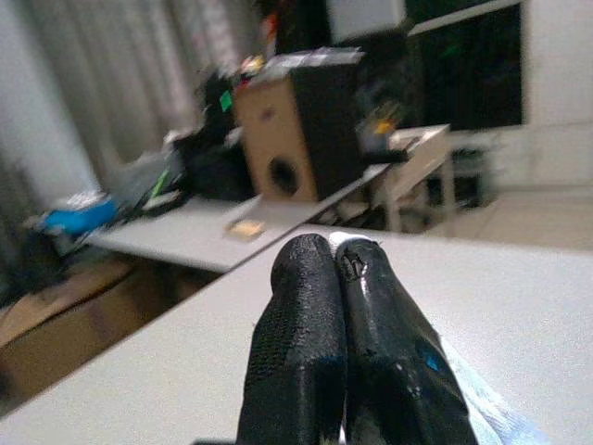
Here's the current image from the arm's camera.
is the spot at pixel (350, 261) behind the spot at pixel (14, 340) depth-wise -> No
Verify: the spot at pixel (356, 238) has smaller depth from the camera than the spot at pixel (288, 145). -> Yes
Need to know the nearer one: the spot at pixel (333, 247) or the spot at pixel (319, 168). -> The spot at pixel (333, 247)
